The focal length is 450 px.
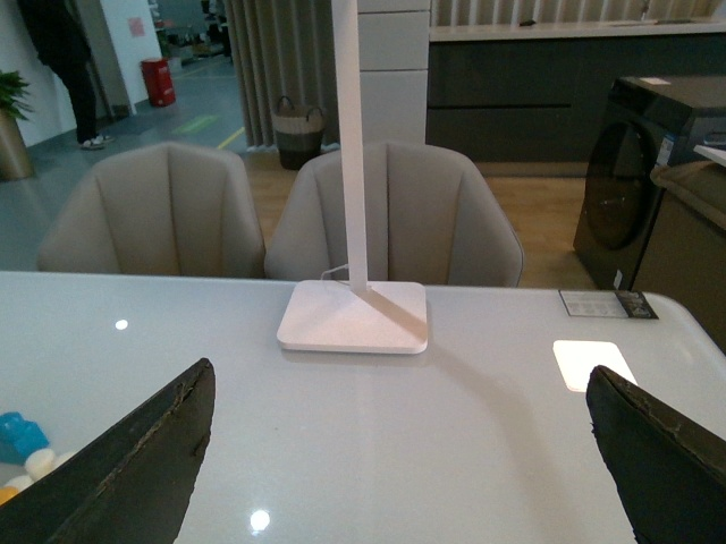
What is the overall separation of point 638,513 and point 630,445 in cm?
1.3

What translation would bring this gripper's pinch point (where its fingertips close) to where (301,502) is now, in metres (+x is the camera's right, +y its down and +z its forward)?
(-0.073, 0.212, 0.367)

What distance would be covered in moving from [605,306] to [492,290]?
0.18 m

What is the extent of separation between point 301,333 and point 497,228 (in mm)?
435

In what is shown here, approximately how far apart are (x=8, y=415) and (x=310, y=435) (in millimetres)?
333

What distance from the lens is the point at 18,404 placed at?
573 mm

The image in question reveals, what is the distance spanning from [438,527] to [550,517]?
11.3 centimetres

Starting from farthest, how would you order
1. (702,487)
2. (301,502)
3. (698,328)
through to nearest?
(698,328), (301,502), (702,487)

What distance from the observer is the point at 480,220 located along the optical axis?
0.88 m

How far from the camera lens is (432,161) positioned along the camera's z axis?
0.91m

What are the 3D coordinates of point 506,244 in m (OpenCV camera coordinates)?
(0.272, -0.063, 0.858)

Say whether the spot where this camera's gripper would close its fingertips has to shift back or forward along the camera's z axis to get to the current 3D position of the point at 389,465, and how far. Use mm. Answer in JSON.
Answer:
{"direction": "forward", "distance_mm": 402}

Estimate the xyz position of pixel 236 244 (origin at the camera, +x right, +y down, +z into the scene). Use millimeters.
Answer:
(-263, -69, 936)

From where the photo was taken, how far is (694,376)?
60.4 cm

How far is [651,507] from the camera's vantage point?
0.264 ft

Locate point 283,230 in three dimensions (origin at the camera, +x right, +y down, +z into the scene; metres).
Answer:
(-0.157, -0.092, 0.886)

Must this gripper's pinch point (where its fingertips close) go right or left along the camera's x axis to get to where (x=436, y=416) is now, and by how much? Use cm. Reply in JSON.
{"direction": "right", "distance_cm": 8.2}

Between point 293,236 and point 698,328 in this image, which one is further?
point 293,236

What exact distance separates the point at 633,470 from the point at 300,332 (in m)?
0.61

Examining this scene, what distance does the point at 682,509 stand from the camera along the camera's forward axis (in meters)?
0.07

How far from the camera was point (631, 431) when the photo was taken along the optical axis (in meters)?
0.08

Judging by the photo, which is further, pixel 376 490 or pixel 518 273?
pixel 518 273

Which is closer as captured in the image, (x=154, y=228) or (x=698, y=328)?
(x=698, y=328)

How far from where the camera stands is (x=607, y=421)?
0.09m

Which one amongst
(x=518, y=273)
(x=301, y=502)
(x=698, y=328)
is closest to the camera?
(x=301, y=502)

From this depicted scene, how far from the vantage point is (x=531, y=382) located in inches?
23.67

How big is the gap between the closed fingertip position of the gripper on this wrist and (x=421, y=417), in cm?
48.5
